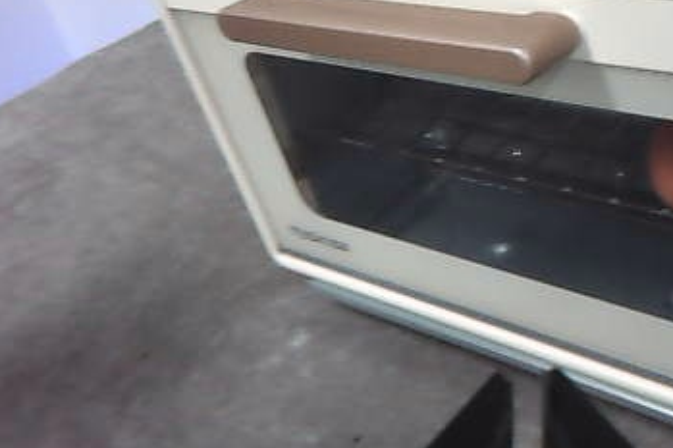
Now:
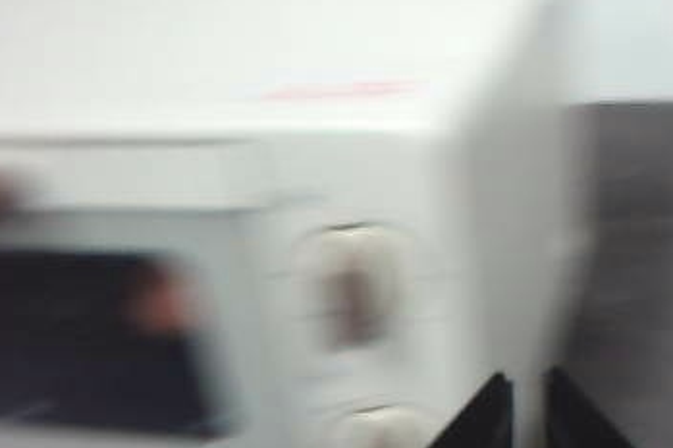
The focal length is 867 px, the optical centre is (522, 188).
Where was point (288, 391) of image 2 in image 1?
out of view
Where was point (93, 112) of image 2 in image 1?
out of view
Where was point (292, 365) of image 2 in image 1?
out of view
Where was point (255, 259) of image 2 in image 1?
out of view
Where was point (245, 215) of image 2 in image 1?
out of view
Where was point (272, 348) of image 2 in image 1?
out of view
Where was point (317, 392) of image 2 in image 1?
out of view
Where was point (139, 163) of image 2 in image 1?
out of view
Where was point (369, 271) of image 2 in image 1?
out of view
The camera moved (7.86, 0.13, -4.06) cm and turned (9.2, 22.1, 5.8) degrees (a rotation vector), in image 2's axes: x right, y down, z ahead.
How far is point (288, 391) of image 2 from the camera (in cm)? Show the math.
Match in image 1: out of view, so can't triangulate
Estimated depth ≈ 31.6 cm
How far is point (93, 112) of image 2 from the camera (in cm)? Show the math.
Match in image 1: out of view, so can't triangulate
Estimated depth ≈ 27.7 cm
